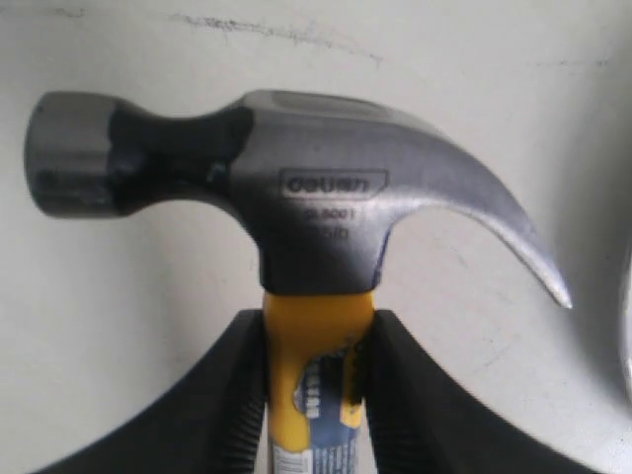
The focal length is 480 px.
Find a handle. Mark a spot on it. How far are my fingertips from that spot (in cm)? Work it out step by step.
Where the fingertips would meet: at (320, 344), depth ≈ 12.0 cm
Handle: at (317, 333), depth ≈ 9.6 cm
Ahead = object depth - fingertip depth = 9.6 - 12.0 = -2.4 cm
Right of the fingertips ≈ -0.1 cm
Down from the fingertips ≈ -0.8 cm
Straight-line distance = sqrt(ahead^2 + right^2 + down^2) = sqrt((-2.4)^2 + (-0.1)^2 + (-0.8)^2) = 2.5 cm
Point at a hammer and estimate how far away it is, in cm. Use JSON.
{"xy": [317, 173], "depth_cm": 7.8}
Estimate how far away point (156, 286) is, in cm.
16.6
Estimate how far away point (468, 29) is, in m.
0.148
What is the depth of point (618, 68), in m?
0.152
